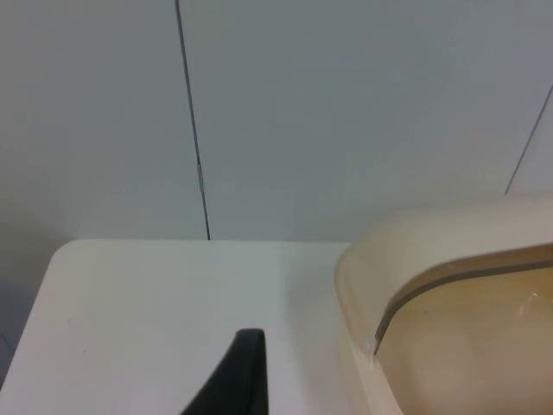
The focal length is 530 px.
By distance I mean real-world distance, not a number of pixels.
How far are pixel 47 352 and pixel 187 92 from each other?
13.72 inches

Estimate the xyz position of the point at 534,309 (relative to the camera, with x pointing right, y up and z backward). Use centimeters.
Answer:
(31.4, -11.5, -66.1)

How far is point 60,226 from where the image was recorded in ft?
2.437

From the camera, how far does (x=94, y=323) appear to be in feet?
2.177

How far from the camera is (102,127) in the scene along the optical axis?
2.026 ft

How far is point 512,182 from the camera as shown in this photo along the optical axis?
27.29 inches

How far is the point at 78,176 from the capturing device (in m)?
0.674

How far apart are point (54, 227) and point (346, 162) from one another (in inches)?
16.34

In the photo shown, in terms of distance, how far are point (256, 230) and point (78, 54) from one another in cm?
32.7

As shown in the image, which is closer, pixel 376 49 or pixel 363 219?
pixel 376 49

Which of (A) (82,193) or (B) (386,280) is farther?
(A) (82,193)

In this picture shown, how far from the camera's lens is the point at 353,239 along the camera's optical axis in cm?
76.9

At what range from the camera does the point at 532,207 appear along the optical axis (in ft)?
1.608

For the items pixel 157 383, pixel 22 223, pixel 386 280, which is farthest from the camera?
pixel 22 223

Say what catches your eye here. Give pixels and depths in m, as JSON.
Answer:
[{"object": "grey partition wall", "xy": [301, 111], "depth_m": 0.604}]

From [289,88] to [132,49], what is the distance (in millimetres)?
167

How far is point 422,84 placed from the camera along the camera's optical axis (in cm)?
58.1

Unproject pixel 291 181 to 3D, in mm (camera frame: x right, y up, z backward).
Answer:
(15, 45, -685)
